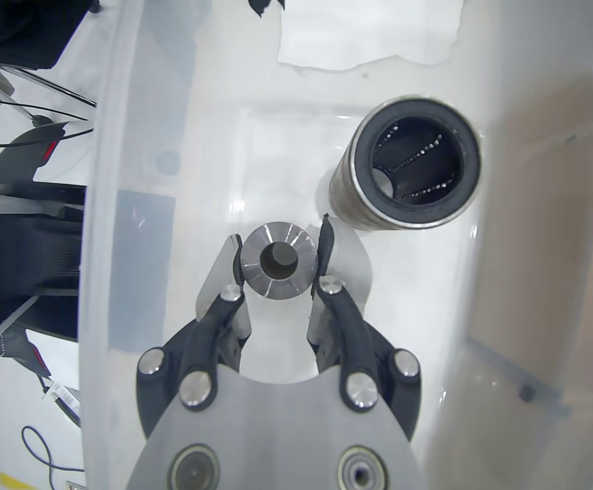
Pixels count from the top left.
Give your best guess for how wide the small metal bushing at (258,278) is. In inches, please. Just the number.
1.4
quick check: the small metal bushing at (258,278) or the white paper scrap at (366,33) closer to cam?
small metal bushing
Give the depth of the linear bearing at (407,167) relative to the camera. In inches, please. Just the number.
4.7
